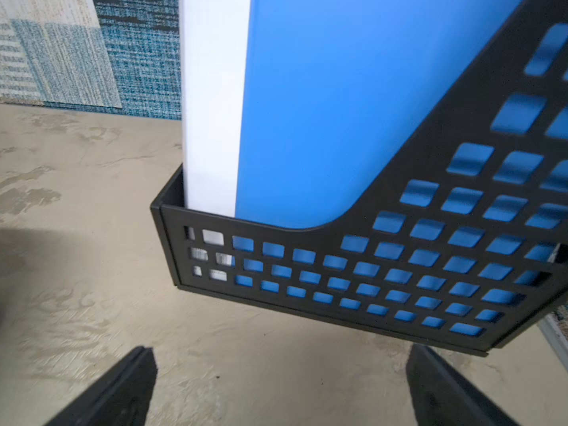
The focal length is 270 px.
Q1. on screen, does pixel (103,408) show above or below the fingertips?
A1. below

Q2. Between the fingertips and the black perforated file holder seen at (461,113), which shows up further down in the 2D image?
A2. the fingertips

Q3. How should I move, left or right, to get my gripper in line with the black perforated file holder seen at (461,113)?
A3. right

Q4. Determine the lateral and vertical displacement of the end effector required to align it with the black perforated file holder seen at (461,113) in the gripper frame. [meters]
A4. 0.071 m right; 0.072 m up

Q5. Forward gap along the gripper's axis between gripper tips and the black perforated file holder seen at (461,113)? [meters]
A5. 0.050 m

